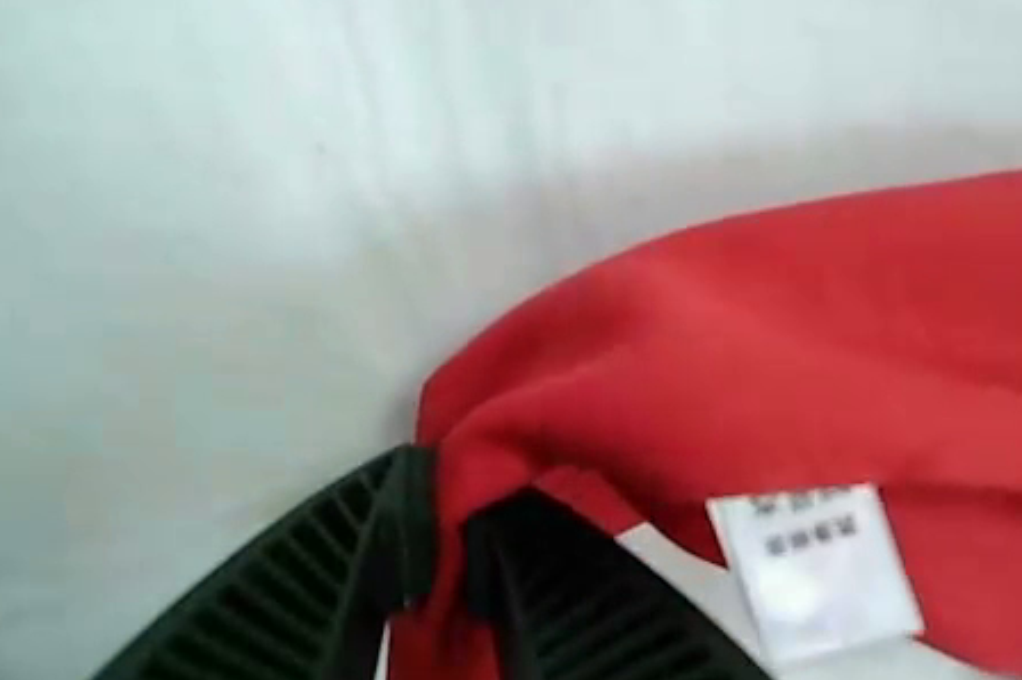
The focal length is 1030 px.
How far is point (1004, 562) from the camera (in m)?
0.13
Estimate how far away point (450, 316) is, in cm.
14.0
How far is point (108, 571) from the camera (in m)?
0.16
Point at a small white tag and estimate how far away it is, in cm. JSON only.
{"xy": [815, 564], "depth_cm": 12.8}
